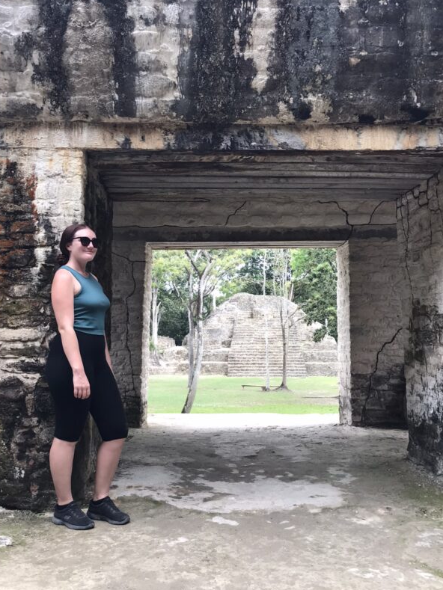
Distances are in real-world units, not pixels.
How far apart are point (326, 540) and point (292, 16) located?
9.70 feet

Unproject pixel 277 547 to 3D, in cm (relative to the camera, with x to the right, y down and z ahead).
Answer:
(28, 128, 299)

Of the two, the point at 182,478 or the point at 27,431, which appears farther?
the point at 182,478

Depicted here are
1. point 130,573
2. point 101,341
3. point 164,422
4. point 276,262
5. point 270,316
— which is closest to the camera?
point 130,573

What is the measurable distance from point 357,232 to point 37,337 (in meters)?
4.16

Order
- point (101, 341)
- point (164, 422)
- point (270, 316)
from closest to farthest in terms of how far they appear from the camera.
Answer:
point (101, 341)
point (164, 422)
point (270, 316)

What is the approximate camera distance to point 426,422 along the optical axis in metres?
4.29

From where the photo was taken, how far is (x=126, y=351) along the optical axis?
6.69m

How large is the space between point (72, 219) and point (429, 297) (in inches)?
102

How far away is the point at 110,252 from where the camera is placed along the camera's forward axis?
16.2 feet

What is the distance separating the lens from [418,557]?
2872 mm

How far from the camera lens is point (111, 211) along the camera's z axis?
518 cm

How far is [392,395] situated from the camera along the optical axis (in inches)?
259

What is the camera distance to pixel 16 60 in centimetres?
337

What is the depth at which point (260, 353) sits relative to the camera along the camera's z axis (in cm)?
2287

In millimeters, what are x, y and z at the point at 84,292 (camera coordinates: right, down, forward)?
(-730, -17, 3110)

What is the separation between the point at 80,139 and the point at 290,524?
2.59 meters

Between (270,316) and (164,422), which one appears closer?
(164,422)

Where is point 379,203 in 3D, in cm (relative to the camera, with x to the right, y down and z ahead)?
(178, -104, 646)

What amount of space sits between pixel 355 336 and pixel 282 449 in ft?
6.08

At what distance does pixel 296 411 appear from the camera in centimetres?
1160

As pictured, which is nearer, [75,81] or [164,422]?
[75,81]

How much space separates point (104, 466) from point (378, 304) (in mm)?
4257
